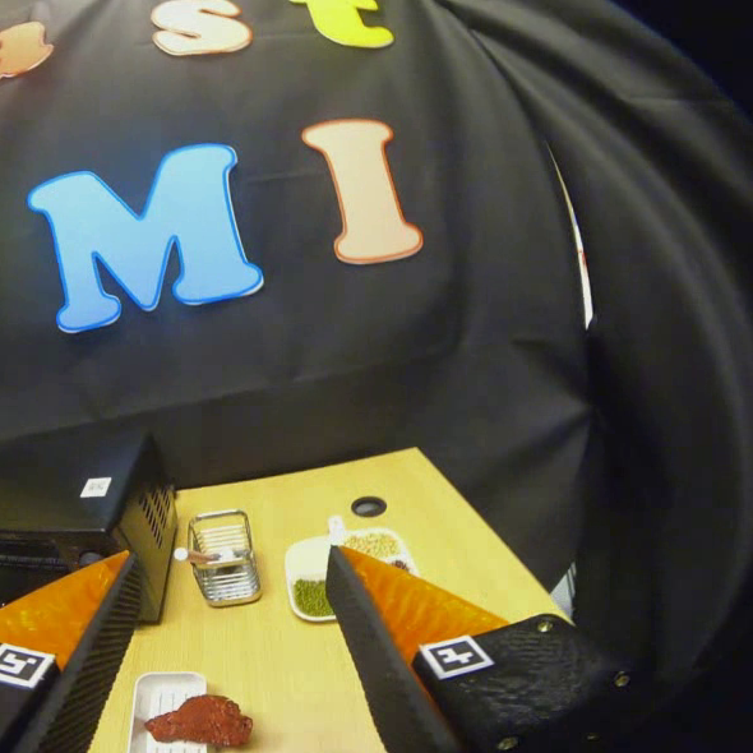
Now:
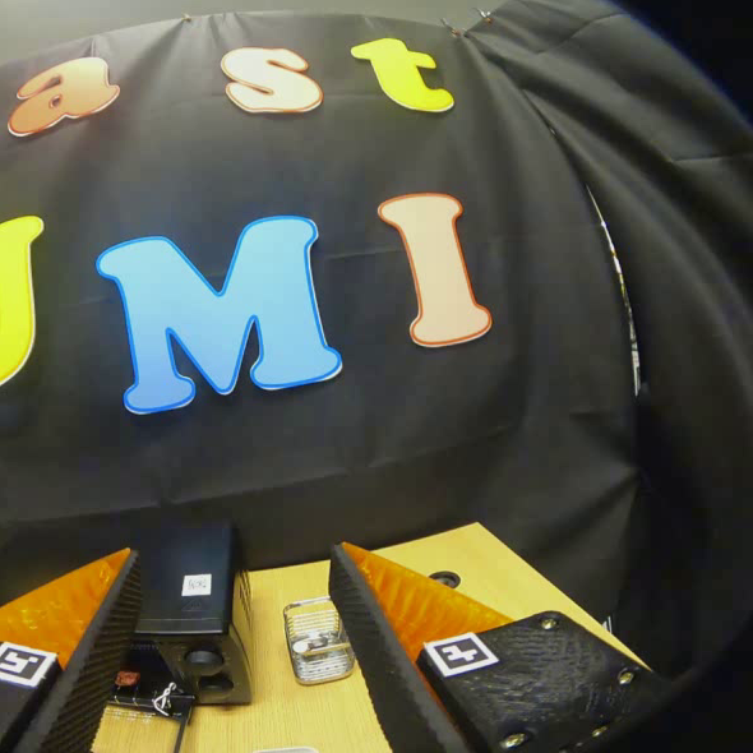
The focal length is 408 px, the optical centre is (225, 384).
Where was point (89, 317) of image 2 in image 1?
[23, 248]
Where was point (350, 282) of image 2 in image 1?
[272, 203]
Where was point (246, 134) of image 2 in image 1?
[172, 75]
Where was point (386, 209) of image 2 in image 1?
[309, 135]
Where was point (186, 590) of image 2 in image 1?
[85, 492]
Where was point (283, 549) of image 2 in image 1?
[209, 466]
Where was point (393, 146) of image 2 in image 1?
[323, 78]
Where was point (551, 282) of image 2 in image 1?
[493, 208]
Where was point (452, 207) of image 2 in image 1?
[381, 132]
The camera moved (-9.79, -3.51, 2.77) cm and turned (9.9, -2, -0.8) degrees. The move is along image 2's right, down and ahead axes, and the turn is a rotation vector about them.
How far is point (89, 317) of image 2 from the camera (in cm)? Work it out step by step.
Same point in image 1: (23, 248)
Lens distortion: too large to triangulate
Depth by eye ≈ 58.9 cm
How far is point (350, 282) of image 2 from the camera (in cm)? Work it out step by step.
Same point in image 1: (272, 203)
Lens distortion: too large to triangulate
Depth by eye ≈ 57.2 cm
